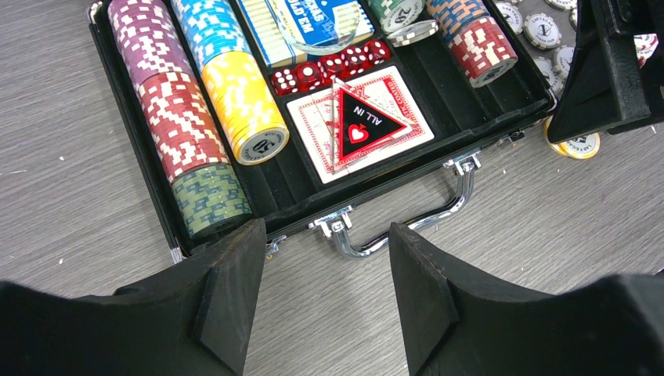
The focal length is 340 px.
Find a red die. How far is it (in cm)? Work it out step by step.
Pixel: (284, 80)
Opposite edges: (274, 88), (296, 77)
Apparent size = √((296 − 274)² + (88 − 77)²) = 25 px
True size ≈ 1.9 cm
Depth = focal length × true size ÷ apparent size = 340 × 1.9 ÷ 25 = 25.8 cm
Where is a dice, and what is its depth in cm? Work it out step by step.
Pixel: (308, 70)
Opposite edges: (306, 62), (312, 89)
Apparent size = √((312 − 306)² + (89 − 62)²) = 28 px
True size ≈ 2.1 cm
Depth = focal length × true size ÷ apparent size = 340 × 2.1 ÷ 28 = 25.5 cm
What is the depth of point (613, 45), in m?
0.211
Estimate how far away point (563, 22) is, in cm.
32.8
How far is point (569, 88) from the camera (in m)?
0.252
